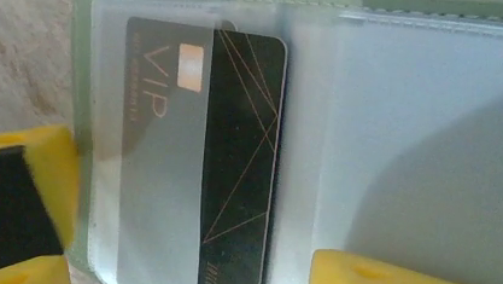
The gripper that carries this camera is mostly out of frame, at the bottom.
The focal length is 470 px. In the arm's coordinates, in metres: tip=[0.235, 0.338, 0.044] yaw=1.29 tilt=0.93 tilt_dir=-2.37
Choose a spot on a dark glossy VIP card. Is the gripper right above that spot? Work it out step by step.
Dark glossy VIP card: pixel (215, 206)
Spot straight below the gripper: (278, 243)
Offset right in the picture ≈ -0.020 m
Offset up in the picture ≈ 0.005 m
Picture right, in the arm's axes = (cos(yaw), sin(yaw)) = (cos(1.29), sin(1.29)) = (0.277, 0.961)
Picture up, in the arm's axes = (-sin(yaw), cos(yaw)) = (-0.961, 0.277)
Move = offset right × picture right + offset up × picture up = -0.020 × (0.277, 0.961) + 0.005 × (-0.961, 0.277) = (-0.010, -0.018) m
Target = tip + move = (0.235, 0.338) + (-0.010, -0.018) = (0.225, 0.320) m
Length of the move = √((-0.010)² + (-0.018)²) = 0.021 m
Lined up (within 0.02 m)? 0.021 ≥ 0.02, so no
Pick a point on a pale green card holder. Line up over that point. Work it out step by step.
Pale green card holder: pixel (85, 61)
Spot straight below the gripper: (278, 243)
Offset right in the picture ≈ -0.085 m
Offset up in the picture ≈ 0.046 m
Picture right, in the arm's axes = (cos(yaw), sin(yaw)) = (cos(1.29), sin(1.29)) = (0.277, 0.961)
Picture up, in the arm's axes = (-sin(yaw), cos(yaw)) = (-0.961, 0.277)
Move = offset right × picture right + offset up × picture up = -0.085 × (0.277, 0.961) + 0.046 × (-0.961, 0.277) = (-0.068, -0.069) m
Target = tip + move = (0.235, 0.338) + (-0.068, -0.069) = (0.167, 0.269) m
Length of the move = √((-0.068)² + (-0.069)²) = 0.097 m
Lined up already (within 0.02 m)? 0.097 ≥ 0.02, so no
